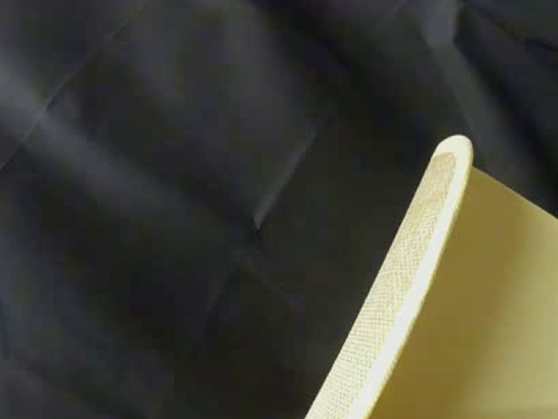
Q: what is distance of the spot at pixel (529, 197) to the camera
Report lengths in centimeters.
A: 85.3 centimeters
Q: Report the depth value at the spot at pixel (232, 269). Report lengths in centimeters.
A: 67.0 centimeters
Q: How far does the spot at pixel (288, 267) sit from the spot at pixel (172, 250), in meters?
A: 0.180 meters
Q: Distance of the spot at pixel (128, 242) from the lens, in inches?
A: 25.5 inches
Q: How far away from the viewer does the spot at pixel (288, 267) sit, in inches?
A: 27.1 inches
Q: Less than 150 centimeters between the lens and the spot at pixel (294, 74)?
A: Yes
